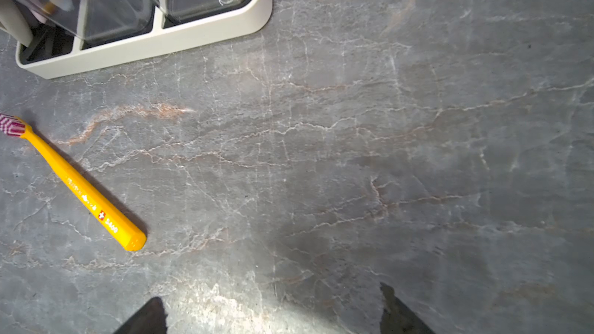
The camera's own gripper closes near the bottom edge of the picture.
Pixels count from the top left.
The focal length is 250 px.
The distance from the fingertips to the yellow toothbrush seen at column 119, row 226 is 5 inches.
